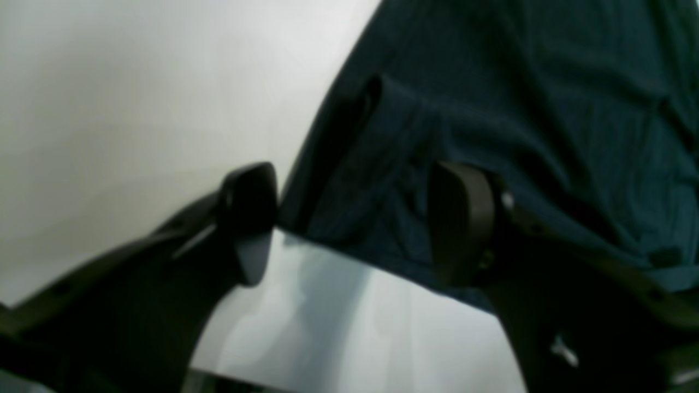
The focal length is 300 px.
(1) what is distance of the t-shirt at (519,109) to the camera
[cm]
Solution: I'd say 17.2 centimeters.
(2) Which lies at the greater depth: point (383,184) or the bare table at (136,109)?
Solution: Farther: point (383,184)
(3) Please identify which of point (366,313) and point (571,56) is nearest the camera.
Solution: Point (366,313), it seems.
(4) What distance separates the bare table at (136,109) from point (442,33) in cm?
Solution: Around 13.6 centimeters.
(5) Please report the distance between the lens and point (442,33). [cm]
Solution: Around 14.7 centimeters.
